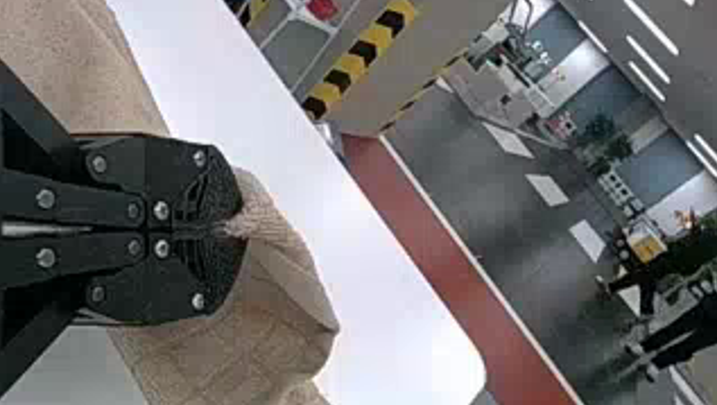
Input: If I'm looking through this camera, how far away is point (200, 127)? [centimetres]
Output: 45.1 centimetres or so.
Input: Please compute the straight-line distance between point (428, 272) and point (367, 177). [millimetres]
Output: About 632 millimetres apart.
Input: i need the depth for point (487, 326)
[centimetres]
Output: Around 254.3 centimetres.
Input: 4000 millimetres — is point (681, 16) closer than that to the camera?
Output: no
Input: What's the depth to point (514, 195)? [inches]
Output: About 204.1 inches from the camera.
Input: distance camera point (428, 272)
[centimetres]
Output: It's about 248.6 centimetres away.
